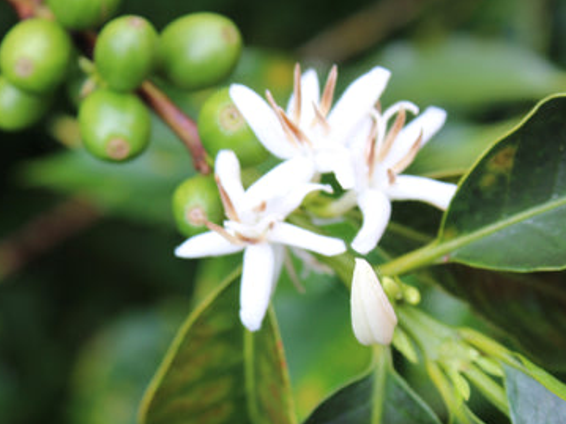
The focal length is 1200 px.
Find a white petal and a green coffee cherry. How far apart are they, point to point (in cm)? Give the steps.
White petal: at (257, 284), depth ≈ 18.7 cm
Green coffee cherry: at (199, 49), depth ≈ 20.5 cm
Offset in the image plane ≈ 4.0 cm
Depth offset = 20.5 - 18.7 = 1.8 cm
Total distance = √(offset in the image plane² + depth offset²) = √(4.0² + 1.8²) = 4.4 cm
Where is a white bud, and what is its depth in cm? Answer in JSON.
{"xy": [371, 308], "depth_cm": 17.9}
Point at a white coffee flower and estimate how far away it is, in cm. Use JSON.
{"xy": [259, 229], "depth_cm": 18.8}
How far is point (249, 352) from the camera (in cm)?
20.8
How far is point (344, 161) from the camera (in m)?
0.188
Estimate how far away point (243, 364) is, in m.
0.210
